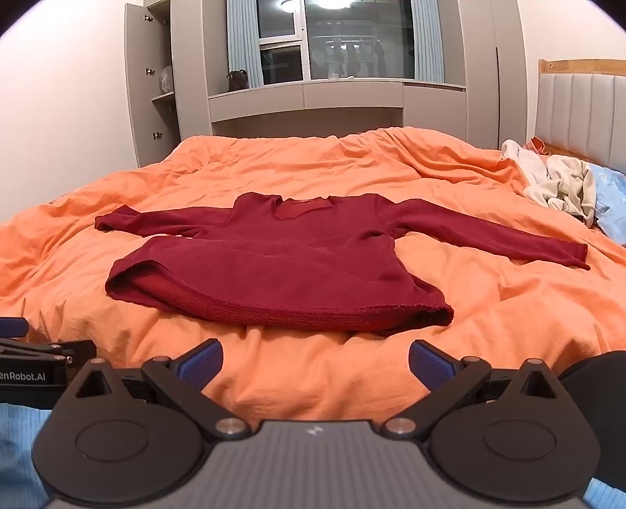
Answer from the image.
- the surface at x=517, y=190 depth from viewpoint: 28 inches
- farther one between the surface at x=180, y=405 and the surface at x=506, y=340: the surface at x=506, y=340
- d(the surface at x=506, y=340, the surface at x=444, y=105): 79 inches
